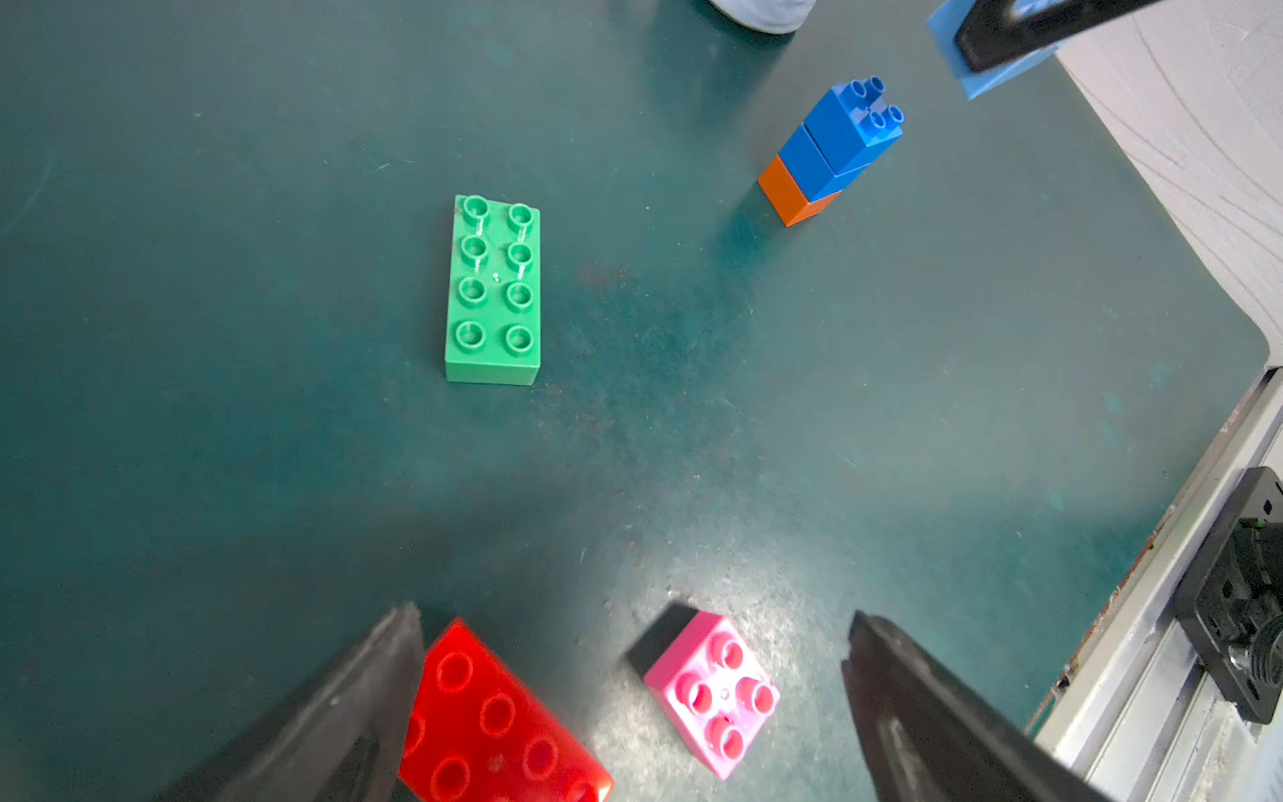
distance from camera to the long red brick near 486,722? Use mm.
118 mm from the camera.
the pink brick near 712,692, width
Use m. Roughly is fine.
I'd say 0.03 m.
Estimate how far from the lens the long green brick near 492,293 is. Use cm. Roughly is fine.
16 cm.
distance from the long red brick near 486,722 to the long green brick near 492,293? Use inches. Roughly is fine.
About 5 in apart.
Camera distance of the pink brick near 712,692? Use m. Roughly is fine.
0.14 m or so.
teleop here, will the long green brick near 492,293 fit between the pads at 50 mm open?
Yes
